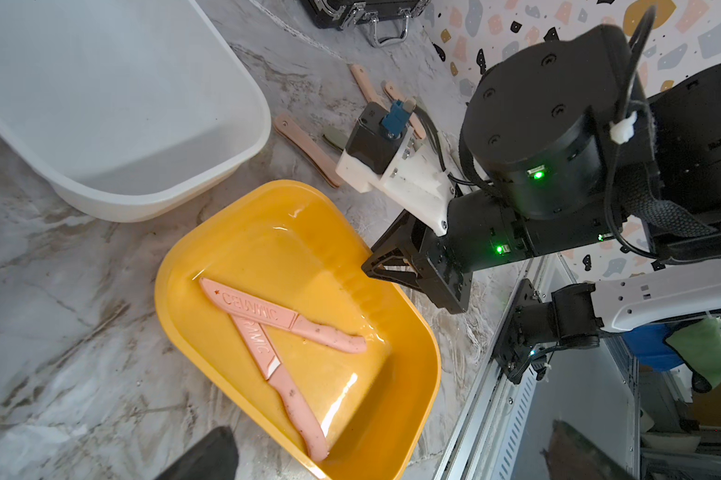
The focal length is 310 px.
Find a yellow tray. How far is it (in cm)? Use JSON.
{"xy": [281, 246], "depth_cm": 30.8}
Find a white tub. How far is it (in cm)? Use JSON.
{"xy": [95, 65], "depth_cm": 25.1}
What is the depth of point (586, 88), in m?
0.131
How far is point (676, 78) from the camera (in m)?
0.518
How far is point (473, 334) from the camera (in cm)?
47.7
